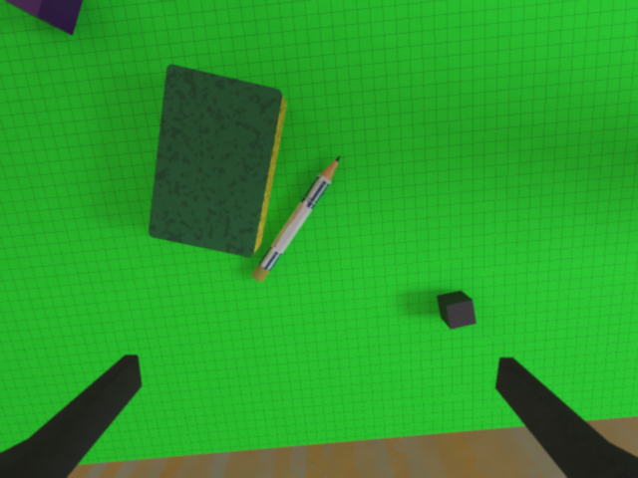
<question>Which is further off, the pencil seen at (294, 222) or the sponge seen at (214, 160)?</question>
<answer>The pencil</answer>
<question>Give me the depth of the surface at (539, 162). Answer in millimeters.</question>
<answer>~239 mm</answer>
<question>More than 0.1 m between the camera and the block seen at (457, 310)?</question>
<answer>Yes</answer>
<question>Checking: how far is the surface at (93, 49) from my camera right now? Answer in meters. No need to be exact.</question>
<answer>~0.22 m</answer>
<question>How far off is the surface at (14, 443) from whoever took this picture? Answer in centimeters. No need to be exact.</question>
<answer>~29 cm</answer>
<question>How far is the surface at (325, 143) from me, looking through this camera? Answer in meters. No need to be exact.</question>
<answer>~0.24 m</answer>
